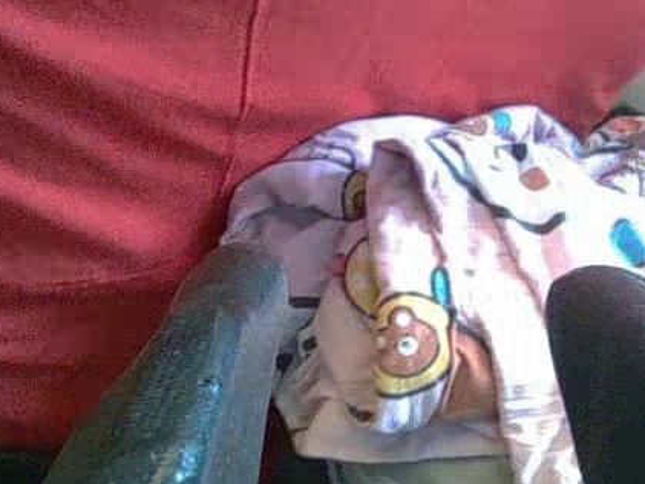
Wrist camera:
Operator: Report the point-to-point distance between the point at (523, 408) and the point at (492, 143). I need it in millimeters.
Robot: 240 millimeters
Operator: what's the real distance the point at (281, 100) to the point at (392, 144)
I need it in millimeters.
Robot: 98 millimeters
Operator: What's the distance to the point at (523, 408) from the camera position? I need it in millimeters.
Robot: 421 millimeters
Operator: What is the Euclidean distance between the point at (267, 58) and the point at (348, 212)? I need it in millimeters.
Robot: 156 millimeters
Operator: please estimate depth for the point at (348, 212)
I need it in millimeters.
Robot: 535 millimeters
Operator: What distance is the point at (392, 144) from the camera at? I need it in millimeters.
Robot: 509 millimeters
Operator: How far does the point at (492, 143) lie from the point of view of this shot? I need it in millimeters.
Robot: 545 millimeters
